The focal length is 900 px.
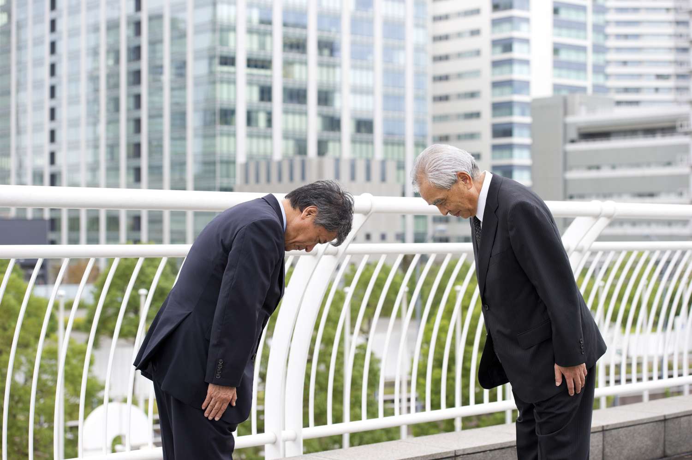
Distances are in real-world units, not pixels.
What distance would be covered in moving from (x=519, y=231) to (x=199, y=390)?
118 centimetres

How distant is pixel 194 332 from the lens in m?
2.74

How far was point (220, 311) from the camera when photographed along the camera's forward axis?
267cm

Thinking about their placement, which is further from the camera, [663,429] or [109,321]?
[109,321]

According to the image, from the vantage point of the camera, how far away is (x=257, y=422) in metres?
4.55

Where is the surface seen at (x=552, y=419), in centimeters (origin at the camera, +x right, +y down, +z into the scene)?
(74, 68, 323)

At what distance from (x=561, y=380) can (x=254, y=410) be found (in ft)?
4.62

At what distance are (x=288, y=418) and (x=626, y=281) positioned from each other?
2480 millimetres

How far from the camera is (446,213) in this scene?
331 centimetres

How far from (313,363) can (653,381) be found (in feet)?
7.61

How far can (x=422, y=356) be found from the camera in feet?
109

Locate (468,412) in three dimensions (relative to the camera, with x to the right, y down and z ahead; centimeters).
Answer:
(64, 96, 474)

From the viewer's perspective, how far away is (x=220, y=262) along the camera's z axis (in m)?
2.75

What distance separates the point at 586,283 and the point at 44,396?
923 inches

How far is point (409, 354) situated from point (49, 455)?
19.8m

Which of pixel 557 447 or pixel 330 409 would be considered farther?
pixel 330 409

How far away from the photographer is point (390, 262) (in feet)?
15.6

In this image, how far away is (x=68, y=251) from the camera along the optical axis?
11.2ft

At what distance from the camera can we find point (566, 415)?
10.6ft

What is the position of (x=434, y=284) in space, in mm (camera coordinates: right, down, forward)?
(450, 276, 4602)

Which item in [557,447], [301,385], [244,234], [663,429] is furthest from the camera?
[663,429]

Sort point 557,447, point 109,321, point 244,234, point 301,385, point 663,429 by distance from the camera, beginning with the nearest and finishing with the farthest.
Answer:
1. point 244,234
2. point 557,447
3. point 301,385
4. point 663,429
5. point 109,321

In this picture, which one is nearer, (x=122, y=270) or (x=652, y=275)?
(x=652, y=275)
